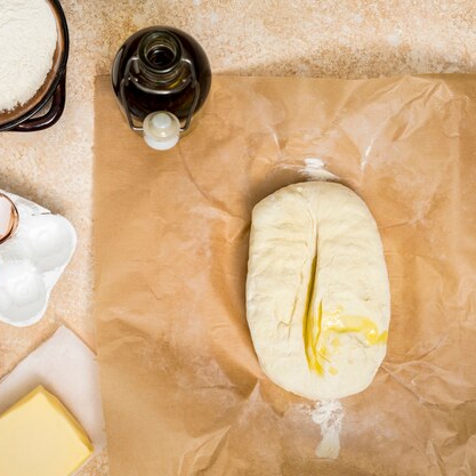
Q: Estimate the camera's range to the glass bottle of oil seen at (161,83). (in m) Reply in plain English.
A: 0.659 meters, roughly.
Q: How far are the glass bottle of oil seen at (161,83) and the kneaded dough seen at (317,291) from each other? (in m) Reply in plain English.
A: The distance is about 0.202 meters.
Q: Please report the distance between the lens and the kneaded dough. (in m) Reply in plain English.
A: Maybe 0.689 meters.
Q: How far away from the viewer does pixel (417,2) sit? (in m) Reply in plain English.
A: It's about 0.758 meters away.
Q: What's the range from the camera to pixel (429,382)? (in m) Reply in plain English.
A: Looks like 0.709 meters.
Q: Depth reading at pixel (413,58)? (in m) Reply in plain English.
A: Around 0.756 meters.
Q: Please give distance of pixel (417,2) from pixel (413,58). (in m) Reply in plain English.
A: Just about 0.049 meters.
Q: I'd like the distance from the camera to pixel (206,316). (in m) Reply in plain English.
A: Somewhere near 0.720 meters.
